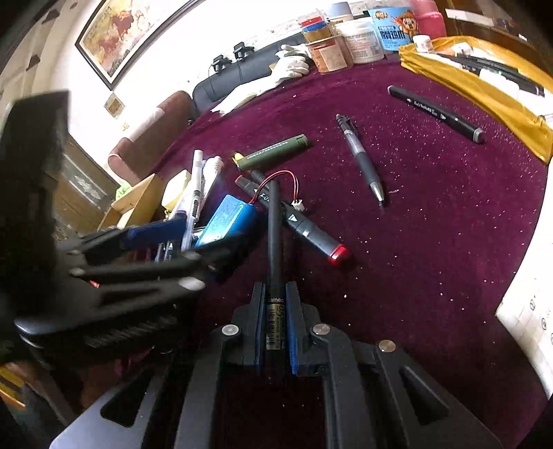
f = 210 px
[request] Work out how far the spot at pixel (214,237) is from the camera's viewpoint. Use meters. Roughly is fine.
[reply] 0.16 meters
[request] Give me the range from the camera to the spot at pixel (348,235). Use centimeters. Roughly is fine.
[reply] 13 centimeters
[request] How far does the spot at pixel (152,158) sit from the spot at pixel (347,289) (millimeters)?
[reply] 1612 millimeters
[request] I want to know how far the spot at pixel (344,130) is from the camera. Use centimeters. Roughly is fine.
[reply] 19 centimeters
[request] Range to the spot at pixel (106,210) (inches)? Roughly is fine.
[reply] 98 inches
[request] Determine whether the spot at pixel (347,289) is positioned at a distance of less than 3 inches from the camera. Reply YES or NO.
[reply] NO
